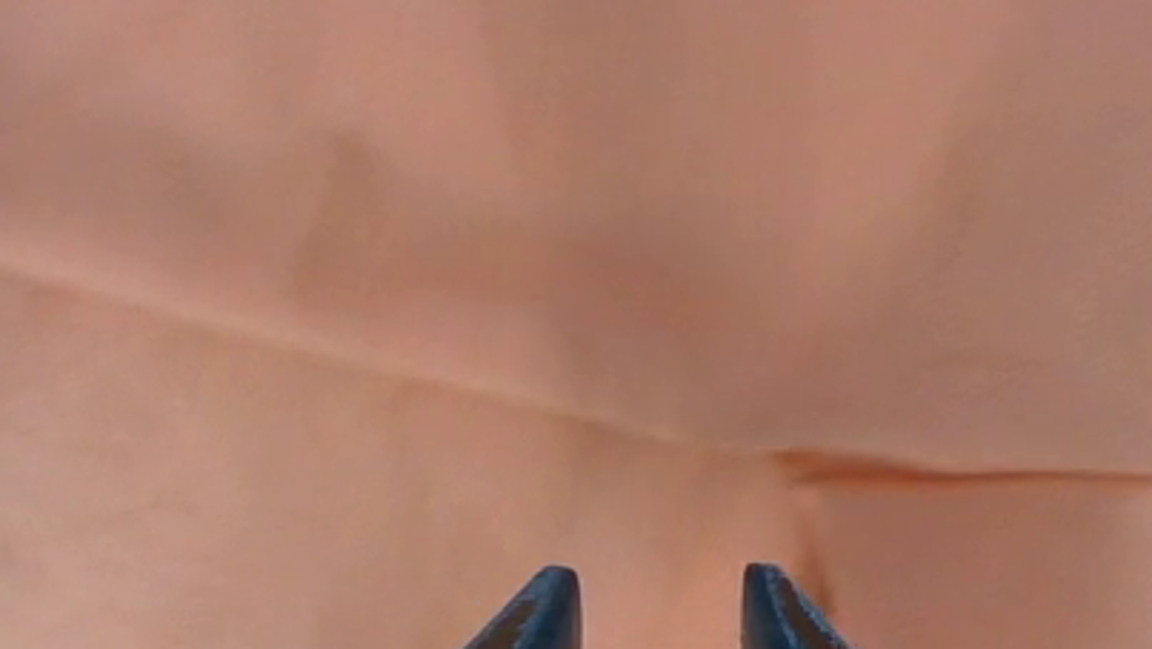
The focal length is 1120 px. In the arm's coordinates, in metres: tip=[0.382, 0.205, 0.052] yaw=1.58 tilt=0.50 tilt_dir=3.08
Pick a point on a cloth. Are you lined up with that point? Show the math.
Cloth: pixel (1001, 187)
Spot straight below the gripper: (652, 480)
Error right in the image ≈ 0.049 m
Error up in the image ≈ 0.048 m
Image right, in the arm's axes = (cos(yaw), sin(yaw)) = (cos(1.58), sin(1.58)) = (-0.009, 1.000)
Image up, in the arm's axes = (-sin(yaw), cos(yaw)) = (-1.000, -0.009)
Move = error right × image right + error up × image up = 0.049 × (-0.009, 1.000) + 0.048 × (-1.000, -0.009) = (-0.048, 0.049) m
New position = tip + move = (0.382, 0.205) + (-0.048, 0.049) = (0.334, 0.254) m
Distance to move = √((-0.048)² + 0.049²) = 0.069 m
Lined up (within 0.02 m)? 0.069 ≥ 0.02, so no
